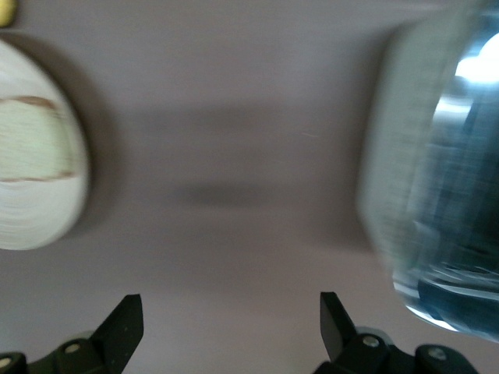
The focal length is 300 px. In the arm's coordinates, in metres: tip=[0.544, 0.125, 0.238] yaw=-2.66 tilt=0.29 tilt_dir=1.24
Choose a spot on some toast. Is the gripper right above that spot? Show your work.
Toast: pixel (31, 143)
Going straight down, the gripper lands at: (280, 177)
Error right in the picture ~ -0.350 m
Error up in the picture ~ 0.039 m
Picture right, in the arm's axes = (cos(yaw), sin(yaw)) = (cos(-2.66), sin(-2.66)) = (-0.886, -0.463)
Picture up, in the arm's axes = (-sin(yaw), cos(yaw)) = (0.463, -0.886)
Move = error right * picture right + error up * picture up = -0.350 * (-0.886, -0.463) + 0.039 * (0.463, -0.886) = (0.328, 0.127) m
Goal = tip + move = (0.544, 0.125) + (0.328, 0.127) = (0.872, 0.252) m
Distance to move = sqrt(0.328**2 + 0.127**2) = 0.352 m
Lined up (within 0.02 m)? 0.352 >= 0.02, so no
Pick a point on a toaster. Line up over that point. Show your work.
Toaster: pixel (437, 179)
Going straight down, the gripper lands at: (280, 177)
Error right in the picture ~ 0.125 m
Error up in the picture ~ 0.047 m
Picture right, in the arm's axes = (cos(yaw), sin(yaw)) = (cos(-2.66), sin(-2.66)) = (-0.886, -0.463)
Picture up, in the arm's axes = (-sin(yaw), cos(yaw)) = (0.463, -0.886)
Move = error right * picture right + error up * picture up = 0.125 * (-0.886, -0.463) + 0.047 * (0.463, -0.886) = (-0.089, -0.100) m
Goal = tip + move = (0.544, 0.125) + (-0.089, -0.100) = (0.455, 0.025) m
Distance to move = sqrt((-0.089)**2 + (-0.100)**2) = 0.134 m
Lined up before moving (within 0.02 m)? 0.134 >= 0.02, so no
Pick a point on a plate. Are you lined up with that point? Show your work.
Plate: pixel (35, 219)
Going straight down, the gripper lands at: (280, 177)
Error right in the picture ~ -0.370 m
Error up in the picture ~ -0.076 m
Picture right, in the arm's axes = (cos(yaw), sin(yaw)) = (cos(-2.66), sin(-2.66)) = (-0.886, -0.463)
Picture up, in the arm's axes = (-sin(yaw), cos(yaw)) = (0.463, -0.886)
Move = error right * picture right + error up * picture up = -0.370 * (-0.886, -0.463) + (-0.076) * (0.463, -0.886) = (0.293, 0.239) m
Goal = tip + move = (0.544, 0.125) + (0.293, 0.239) = (0.837, 0.364) m
Distance to move = sqrt(0.293**2 + 0.239**2) = 0.378 m
Lined up (within 0.02 m)? 0.378 >= 0.02, so no
